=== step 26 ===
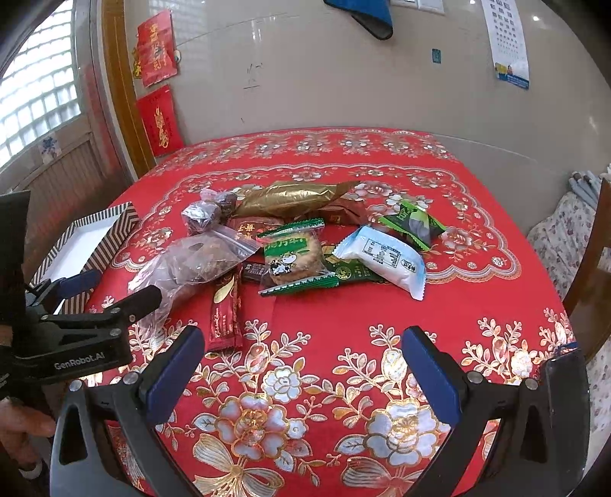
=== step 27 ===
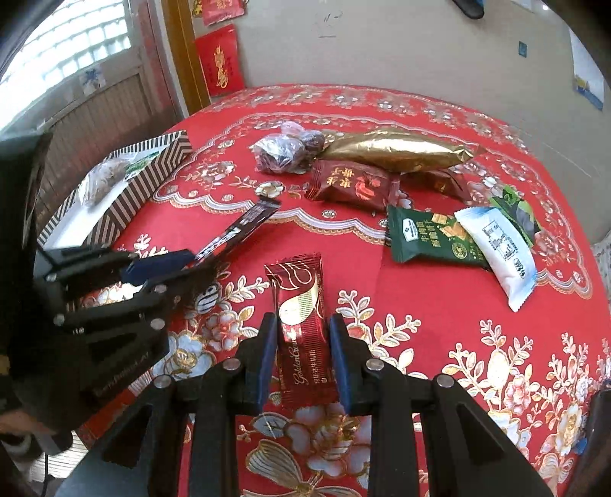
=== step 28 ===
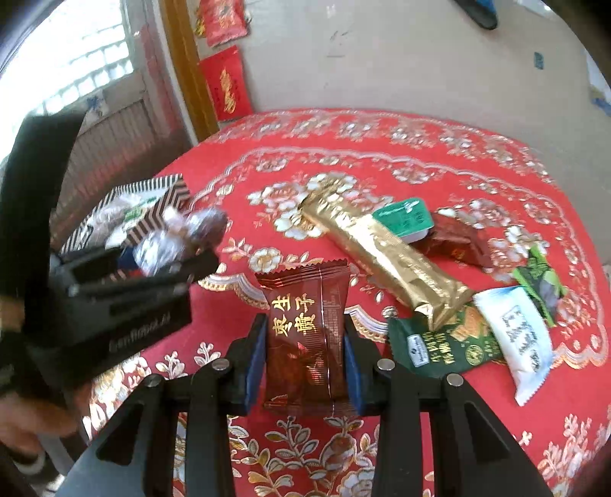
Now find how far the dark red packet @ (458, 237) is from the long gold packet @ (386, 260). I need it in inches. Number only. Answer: 2.8
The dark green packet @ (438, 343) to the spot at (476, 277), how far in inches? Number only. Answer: 2.9
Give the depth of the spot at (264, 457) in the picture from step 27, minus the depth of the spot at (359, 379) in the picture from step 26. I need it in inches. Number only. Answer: -2.7
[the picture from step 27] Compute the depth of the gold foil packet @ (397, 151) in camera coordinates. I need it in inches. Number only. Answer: 5.3
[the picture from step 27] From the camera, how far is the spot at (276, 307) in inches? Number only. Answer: 4.7
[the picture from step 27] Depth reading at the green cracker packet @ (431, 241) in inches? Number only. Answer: 4.7
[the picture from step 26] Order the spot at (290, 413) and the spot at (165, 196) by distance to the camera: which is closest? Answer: spot at (290, 413)
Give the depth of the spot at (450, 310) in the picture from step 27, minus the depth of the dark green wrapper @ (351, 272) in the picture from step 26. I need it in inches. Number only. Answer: -3.9
